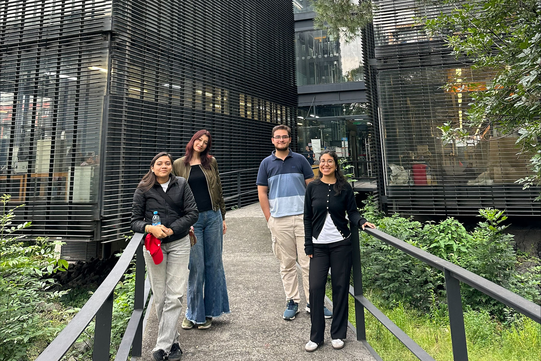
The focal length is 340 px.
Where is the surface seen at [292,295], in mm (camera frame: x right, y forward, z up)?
(231, 3555, -1217)

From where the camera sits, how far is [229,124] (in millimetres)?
11047

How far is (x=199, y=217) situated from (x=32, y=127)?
575 centimetres

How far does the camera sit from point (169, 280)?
2.78 metres

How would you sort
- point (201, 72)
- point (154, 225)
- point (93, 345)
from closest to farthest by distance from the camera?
1. point (93, 345)
2. point (154, 225)
3. point (201, 72)

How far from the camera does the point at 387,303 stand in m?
4.95

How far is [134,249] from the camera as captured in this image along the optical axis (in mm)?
2455

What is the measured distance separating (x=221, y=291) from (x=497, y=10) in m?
3.69

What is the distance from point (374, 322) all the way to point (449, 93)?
5.72m

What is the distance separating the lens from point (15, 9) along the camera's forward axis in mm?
7309

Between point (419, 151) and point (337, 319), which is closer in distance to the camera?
point (337, 319)

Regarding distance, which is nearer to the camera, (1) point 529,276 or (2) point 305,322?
(2) point 305,322

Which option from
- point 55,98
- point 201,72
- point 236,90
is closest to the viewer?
point 55,98

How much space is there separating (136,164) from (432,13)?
305 inches

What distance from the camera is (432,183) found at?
7703 mm

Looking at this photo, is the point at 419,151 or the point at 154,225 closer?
the point at 154,225

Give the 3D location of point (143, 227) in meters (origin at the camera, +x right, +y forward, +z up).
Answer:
(-1.00, 2.65, -0.37)

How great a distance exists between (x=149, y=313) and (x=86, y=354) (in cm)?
82

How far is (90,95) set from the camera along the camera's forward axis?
6.86 meters

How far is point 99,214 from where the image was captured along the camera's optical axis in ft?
21.3

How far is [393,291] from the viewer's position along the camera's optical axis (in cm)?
514

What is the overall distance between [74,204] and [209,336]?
4.72m

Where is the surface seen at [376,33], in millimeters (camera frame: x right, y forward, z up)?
(2618, 8273, 3610)
